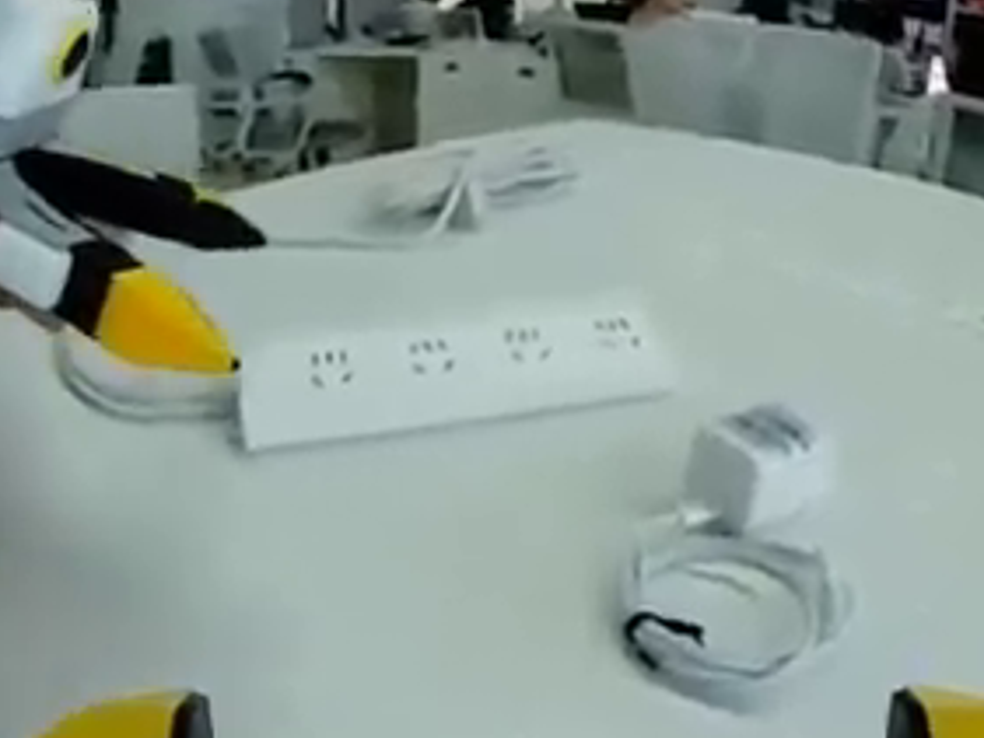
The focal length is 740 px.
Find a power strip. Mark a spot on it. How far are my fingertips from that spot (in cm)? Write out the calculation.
Where the fingertips would meet: pixel (610, 689), depth ≈ 12.8 cm
Power strip: pixel (376, 382), depth ≈ 31.8 cm
Ahead = object depth - fingertip depth = 31.8 - 12.8 = 19.0 cm
Right of the fingertips ≈ -8.7 cm
Down from the fingertips ≈ -5.7 cm
Straight-line distance = sqrt(ahead^2 + right^2 + down^2) = sqrt(19.0^2 + (-8.7)^2 + (-5.7)^2) = 21.7 cm
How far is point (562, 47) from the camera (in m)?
2.419
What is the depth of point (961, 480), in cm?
30.3
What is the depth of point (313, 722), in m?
0.189
